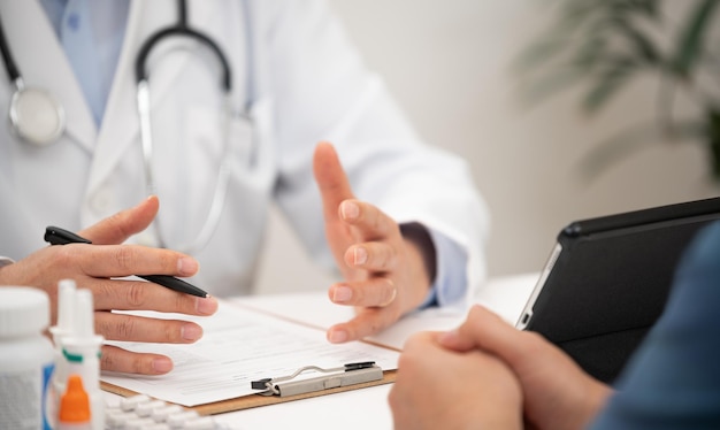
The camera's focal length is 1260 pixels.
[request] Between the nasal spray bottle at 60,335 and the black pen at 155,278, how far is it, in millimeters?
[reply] 151 millimeters
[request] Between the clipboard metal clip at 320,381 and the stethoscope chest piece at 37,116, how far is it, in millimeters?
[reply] 498 millimeters
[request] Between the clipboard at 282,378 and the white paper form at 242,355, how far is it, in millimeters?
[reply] 87 millimeters
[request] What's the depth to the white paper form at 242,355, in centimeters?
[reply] 97.8 centimeters
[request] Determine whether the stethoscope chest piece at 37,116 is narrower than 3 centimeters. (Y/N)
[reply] N
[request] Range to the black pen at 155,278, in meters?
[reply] 0.912 meters
